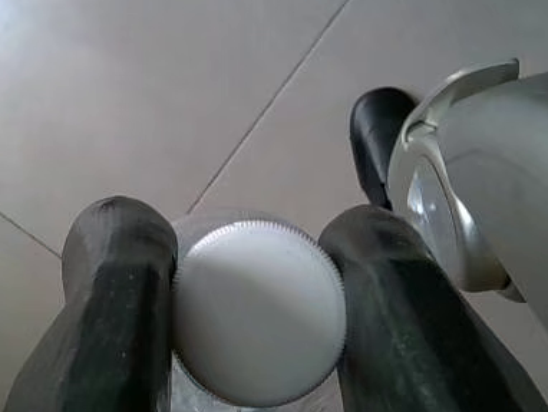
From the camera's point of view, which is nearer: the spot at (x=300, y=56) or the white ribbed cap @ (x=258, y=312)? The white ribbed cap @ (x=258, y=312).
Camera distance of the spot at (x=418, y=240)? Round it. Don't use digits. Nine centimetres.
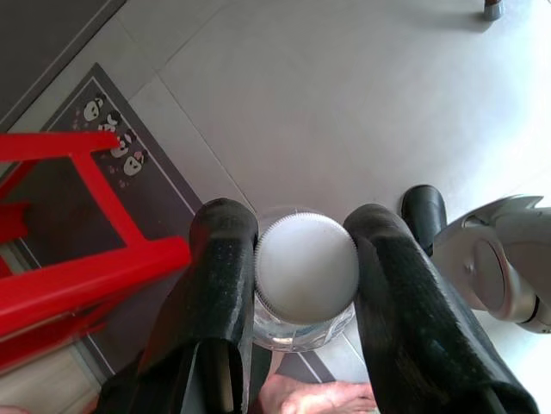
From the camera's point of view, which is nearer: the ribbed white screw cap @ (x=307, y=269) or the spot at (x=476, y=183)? The ribbed white screw cap @ (x=307, y=269).
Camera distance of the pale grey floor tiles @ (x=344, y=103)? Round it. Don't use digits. Sixty-two centimetres.
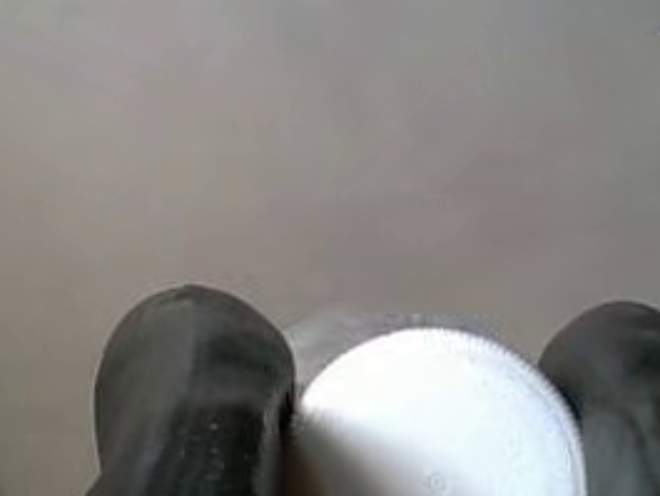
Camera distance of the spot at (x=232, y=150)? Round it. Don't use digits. Sixty-one centimetres.
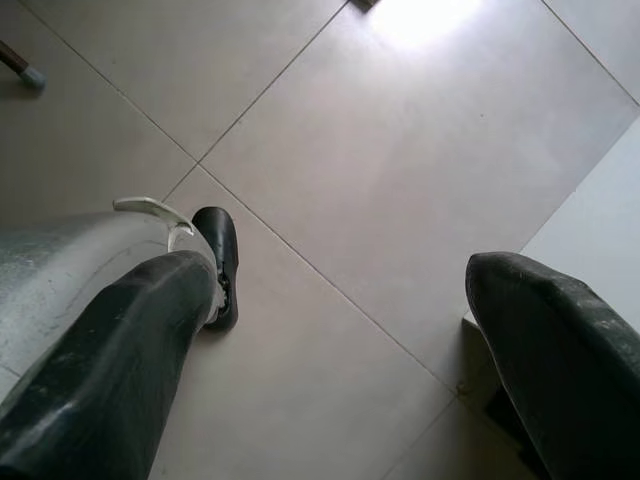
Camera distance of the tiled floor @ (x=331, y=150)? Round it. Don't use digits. Sixty-four centimetres.
